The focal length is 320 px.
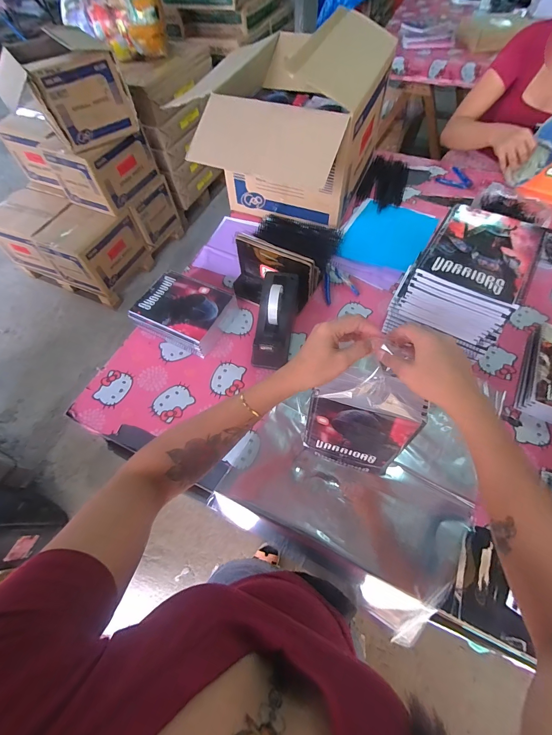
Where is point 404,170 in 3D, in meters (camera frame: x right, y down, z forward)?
(0.434, -0.664, 1.079)

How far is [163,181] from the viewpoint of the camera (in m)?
2.21

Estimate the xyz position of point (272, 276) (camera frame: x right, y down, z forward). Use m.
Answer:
(-0.007, -0.209, 0.732)

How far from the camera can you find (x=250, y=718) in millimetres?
201

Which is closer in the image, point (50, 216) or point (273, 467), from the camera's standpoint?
point (273, 467)

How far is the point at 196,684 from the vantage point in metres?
0.20

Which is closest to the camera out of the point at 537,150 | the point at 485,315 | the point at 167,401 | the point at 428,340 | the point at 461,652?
the point at 428,340

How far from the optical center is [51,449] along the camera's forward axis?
66.36 inches

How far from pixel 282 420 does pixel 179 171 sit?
233.4 centimetres

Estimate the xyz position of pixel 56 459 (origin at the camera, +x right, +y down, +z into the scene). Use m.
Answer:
(-1.093, 0.461, 1.594)

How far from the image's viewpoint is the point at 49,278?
7.193ft

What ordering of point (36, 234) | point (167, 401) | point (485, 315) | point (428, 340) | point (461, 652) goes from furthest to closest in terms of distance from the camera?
point (36, 234) → point (461, 652) → point (167, 401) → point (485, 315) → point (428, 340)

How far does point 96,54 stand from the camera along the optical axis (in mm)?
1518

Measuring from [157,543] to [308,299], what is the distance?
4.112ft

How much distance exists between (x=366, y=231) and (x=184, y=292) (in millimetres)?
530

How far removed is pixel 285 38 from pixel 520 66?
72.5 cm

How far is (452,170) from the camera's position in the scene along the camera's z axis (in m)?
1.08

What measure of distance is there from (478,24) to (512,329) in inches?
71.37

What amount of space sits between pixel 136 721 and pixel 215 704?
0.05 meters

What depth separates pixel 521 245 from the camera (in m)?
0.54

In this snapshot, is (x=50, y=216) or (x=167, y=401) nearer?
(x=167, y=401)

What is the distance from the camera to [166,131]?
202.4 cm

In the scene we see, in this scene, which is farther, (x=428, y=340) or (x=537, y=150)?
(x=537, y=150)
